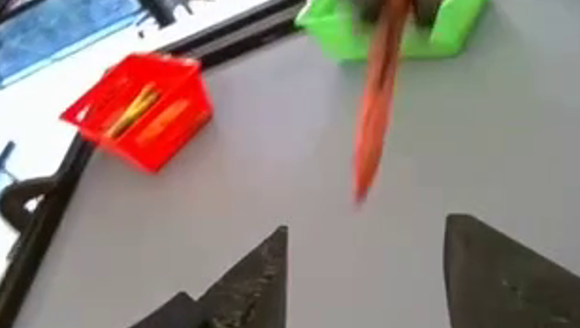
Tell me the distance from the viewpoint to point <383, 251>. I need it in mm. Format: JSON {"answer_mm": 385}
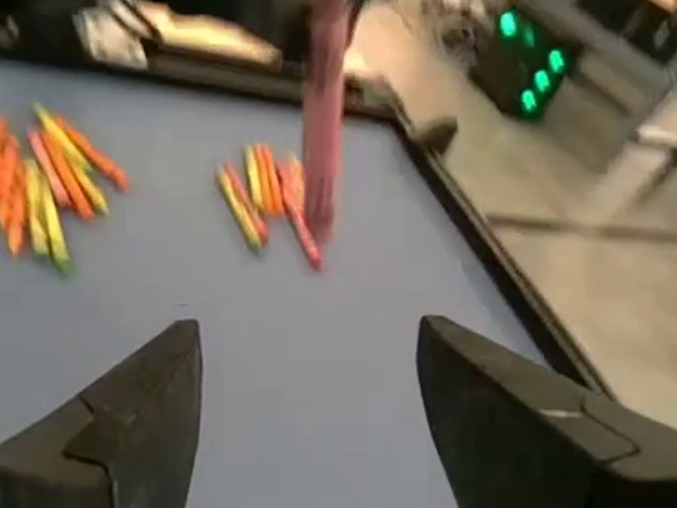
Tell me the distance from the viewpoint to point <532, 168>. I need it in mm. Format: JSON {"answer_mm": 3066}
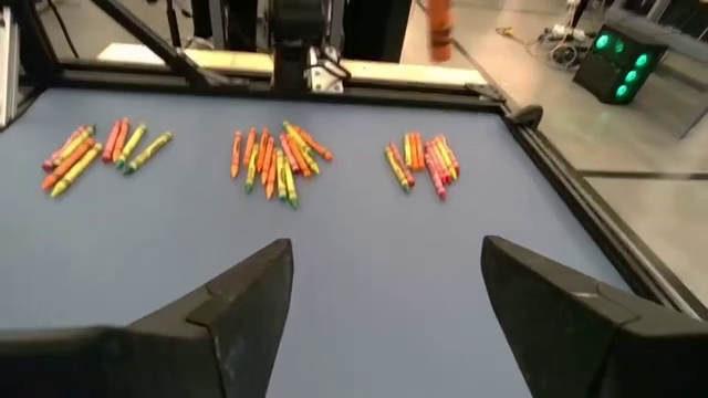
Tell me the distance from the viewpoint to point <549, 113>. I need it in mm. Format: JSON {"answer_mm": 2670}
